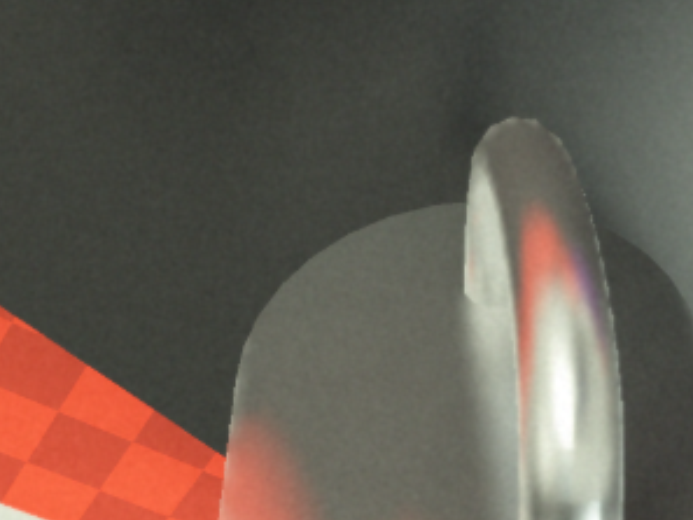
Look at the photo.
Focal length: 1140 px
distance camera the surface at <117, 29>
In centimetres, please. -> 17.4 cm.
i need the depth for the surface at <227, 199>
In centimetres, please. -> 18.9 cm.
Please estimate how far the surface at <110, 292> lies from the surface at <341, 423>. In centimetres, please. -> 6.3 cm.
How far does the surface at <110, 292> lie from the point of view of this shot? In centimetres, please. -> 19.9 cm.
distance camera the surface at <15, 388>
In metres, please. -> 0.211 m.
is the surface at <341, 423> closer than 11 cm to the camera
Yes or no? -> No.
